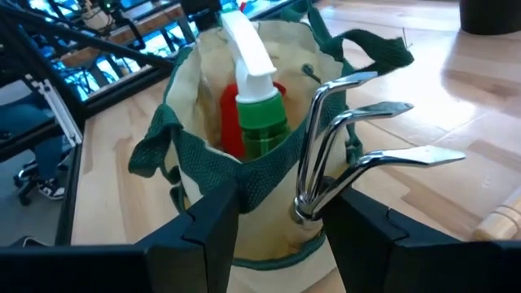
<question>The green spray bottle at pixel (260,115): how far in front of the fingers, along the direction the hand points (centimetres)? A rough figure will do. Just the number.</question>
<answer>5</answer>
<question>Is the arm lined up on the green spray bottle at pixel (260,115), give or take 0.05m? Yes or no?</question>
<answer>Yes.</answer>
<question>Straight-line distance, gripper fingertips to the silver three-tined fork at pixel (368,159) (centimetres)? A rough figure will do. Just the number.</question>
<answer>4</answer>
